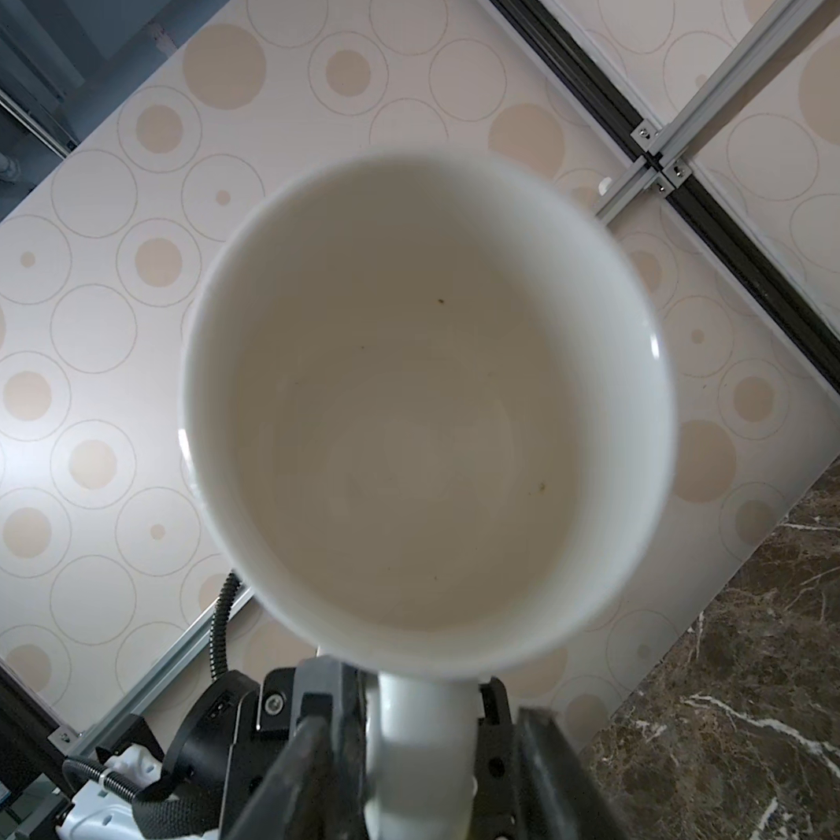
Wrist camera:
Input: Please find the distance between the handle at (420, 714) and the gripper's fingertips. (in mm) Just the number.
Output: 7
